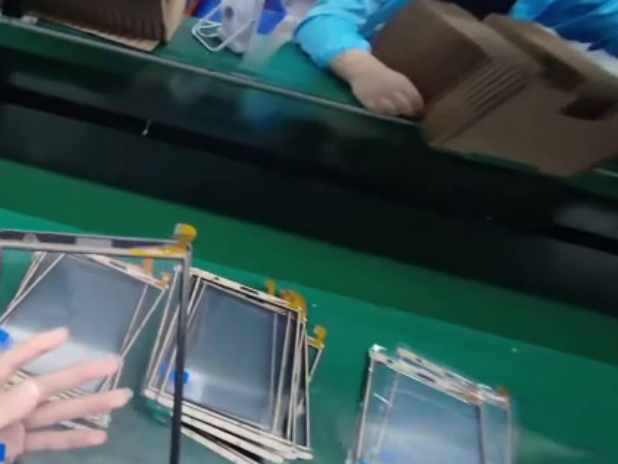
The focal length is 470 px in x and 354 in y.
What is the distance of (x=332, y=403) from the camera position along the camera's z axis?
53.6cm

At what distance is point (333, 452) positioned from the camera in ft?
1.62

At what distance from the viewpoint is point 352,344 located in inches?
24.26

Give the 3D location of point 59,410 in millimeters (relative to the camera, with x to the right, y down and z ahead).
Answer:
(-124, 138, 242)

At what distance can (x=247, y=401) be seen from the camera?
45.6 centimetres

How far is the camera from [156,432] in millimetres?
385

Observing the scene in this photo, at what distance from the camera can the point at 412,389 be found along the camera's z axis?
0.62m

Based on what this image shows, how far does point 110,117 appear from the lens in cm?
73.1

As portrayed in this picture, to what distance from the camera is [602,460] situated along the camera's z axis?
711 millimetres

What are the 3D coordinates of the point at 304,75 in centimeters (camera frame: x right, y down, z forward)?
(-1.0, -45.8, 121.8)

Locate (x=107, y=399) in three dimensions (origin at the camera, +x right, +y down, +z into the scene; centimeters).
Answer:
(-9.9, 12.9, 25.5)

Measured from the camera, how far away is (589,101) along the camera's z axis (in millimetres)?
1190
